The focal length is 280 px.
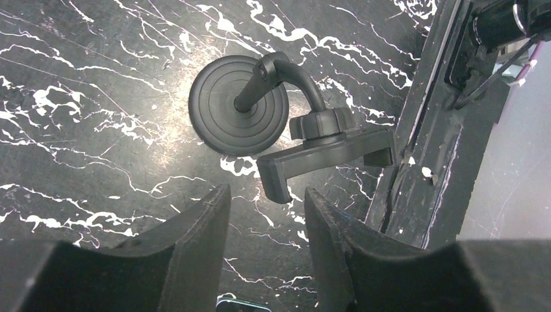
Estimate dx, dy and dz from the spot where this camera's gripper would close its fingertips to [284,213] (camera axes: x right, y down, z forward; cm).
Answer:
(1.9, 4.8, 18.9)

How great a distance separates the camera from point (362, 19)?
1.192 ft

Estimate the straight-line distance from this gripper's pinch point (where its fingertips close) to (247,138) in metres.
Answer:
0.18

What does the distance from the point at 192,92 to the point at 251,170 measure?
0.354 feet

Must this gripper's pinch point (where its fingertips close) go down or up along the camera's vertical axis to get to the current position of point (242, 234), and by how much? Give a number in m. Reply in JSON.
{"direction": "down", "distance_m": 0.070}

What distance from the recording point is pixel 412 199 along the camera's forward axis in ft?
1.28

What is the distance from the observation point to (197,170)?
0.31 meters

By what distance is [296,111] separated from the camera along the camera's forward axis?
34.1cm

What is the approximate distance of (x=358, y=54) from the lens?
1.190ft

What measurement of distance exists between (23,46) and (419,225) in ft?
1.66

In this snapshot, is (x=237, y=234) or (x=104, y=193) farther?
(x=237, y=234)

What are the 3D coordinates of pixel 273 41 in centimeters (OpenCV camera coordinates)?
(0.4, -13.9, 33.3)

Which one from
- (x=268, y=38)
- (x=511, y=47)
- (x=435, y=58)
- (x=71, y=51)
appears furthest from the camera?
(x=511, y=47)

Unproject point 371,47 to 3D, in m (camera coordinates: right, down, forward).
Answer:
(0.134, -0.146, 0.368)

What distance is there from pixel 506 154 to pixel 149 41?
0.53m

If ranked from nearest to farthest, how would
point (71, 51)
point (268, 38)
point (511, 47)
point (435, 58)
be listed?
point (71, 51), point (268, 38), point (435, 58), point (511, 47)

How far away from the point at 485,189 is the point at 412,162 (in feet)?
0.45

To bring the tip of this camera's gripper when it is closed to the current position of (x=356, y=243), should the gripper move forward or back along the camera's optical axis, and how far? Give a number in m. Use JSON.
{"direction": "back", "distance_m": 0.075}

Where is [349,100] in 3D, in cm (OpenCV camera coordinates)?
(10.1, -7.5, 36.0)

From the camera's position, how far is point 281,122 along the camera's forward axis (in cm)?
33.5

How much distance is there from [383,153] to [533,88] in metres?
0.47

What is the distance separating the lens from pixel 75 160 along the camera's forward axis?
0.28 m

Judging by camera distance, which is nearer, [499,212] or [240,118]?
[240,118]

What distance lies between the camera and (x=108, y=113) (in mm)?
288

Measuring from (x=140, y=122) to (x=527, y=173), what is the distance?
22.49 inches

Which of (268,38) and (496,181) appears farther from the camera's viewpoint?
(496,181)

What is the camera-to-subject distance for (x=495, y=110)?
424mm
